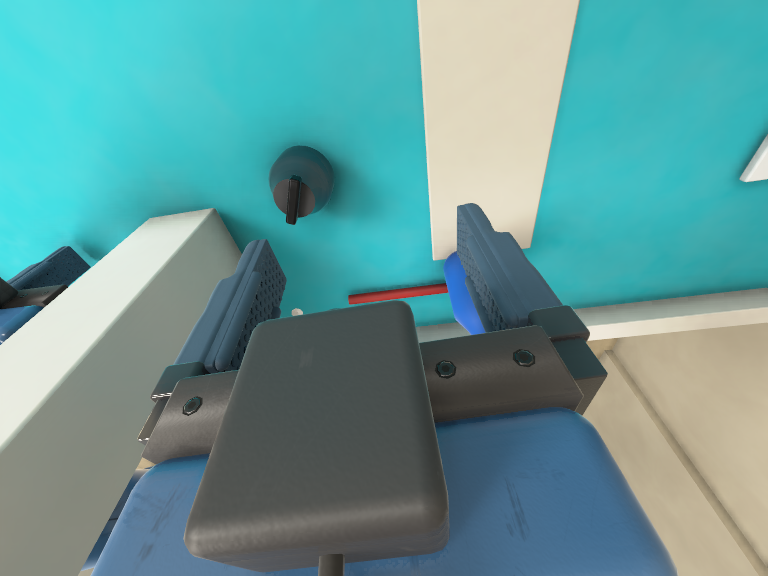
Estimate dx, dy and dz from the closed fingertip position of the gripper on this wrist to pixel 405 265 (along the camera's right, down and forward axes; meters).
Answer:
(0.034, -0.003, 0.178)

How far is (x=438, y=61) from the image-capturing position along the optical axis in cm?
21.1

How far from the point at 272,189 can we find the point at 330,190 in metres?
0.046

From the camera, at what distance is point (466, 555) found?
4.4 cm

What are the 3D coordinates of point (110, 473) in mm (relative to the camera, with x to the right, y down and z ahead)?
(-151, 102, 165)

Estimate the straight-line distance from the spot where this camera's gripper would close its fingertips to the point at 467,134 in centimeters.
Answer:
15.5

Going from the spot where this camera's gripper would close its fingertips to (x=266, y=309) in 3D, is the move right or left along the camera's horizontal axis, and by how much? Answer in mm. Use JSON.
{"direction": "left", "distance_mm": 44}

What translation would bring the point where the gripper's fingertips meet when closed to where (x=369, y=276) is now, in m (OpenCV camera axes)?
(-0.007, 0.009, 0.188)

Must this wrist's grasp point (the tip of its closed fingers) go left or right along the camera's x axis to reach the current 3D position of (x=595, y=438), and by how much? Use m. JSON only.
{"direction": "right", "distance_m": 0.048}

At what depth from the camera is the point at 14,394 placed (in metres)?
0.145

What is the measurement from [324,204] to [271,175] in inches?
1.82

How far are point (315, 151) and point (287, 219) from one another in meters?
0.064

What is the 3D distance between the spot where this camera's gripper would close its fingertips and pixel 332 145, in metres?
0.138

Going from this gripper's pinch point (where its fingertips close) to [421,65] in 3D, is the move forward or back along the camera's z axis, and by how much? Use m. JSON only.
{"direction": "forward", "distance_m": 0.057}

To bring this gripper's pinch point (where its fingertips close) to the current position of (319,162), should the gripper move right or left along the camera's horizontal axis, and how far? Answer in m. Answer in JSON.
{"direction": "left", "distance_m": 0.042}

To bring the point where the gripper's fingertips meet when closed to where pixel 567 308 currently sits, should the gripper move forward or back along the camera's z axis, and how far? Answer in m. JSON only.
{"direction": "back", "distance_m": 0.070}

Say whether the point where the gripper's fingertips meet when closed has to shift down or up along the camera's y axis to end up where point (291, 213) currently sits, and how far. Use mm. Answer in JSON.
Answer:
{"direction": "up", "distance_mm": 35}

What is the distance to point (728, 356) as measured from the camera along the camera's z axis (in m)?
1.268

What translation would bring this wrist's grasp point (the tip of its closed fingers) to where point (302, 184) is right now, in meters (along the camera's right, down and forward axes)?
(-0.052, -0.055, 0.068)

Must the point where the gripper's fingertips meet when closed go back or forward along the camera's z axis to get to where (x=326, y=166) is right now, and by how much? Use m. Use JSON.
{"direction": "forward", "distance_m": 0.091}
